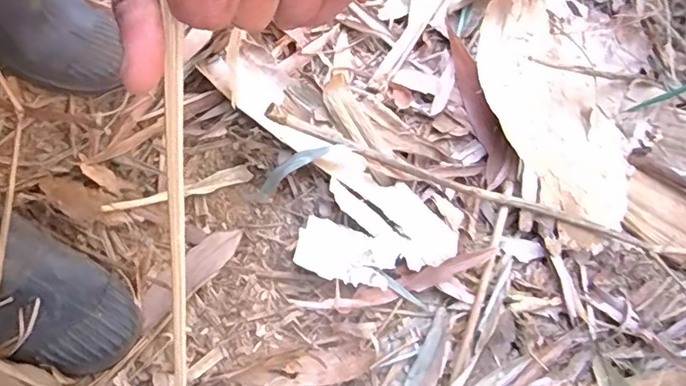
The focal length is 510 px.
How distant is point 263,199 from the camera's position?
0.562m

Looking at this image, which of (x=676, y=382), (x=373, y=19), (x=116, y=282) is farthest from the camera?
(x=373, y=19)

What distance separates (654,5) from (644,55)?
0.076 m

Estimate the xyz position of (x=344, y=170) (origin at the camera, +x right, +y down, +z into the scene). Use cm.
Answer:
(0.1, -2.5, 56.5)

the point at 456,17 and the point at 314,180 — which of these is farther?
the point at 456,17

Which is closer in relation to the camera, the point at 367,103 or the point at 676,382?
the point at 676,382

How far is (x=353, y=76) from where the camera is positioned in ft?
2.116

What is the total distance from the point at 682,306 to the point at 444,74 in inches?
15.97

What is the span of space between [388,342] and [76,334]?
0.292m

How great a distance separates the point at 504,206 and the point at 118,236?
1.357 ft

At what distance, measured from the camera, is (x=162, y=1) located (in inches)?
6.70

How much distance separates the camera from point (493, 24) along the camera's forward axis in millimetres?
647

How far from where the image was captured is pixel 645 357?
0.575m

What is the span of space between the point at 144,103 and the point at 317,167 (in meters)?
0.195

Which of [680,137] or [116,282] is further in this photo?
[680,137]

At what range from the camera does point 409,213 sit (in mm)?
564

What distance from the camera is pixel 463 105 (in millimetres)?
658

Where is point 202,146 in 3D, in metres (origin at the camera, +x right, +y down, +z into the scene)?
(-0.156, -0.052, 0.566)

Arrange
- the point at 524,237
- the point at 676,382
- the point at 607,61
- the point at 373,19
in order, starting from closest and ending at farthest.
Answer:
1. the point at 676,382
2. the point at 524,237
3. the point at 373,19
4. the point at 607,61

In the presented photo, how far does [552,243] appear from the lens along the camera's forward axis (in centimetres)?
59.7

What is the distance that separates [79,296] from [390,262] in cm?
28.9

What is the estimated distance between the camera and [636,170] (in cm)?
69.3

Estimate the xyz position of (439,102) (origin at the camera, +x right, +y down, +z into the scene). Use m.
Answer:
(0.122, -0.114, 0.645)
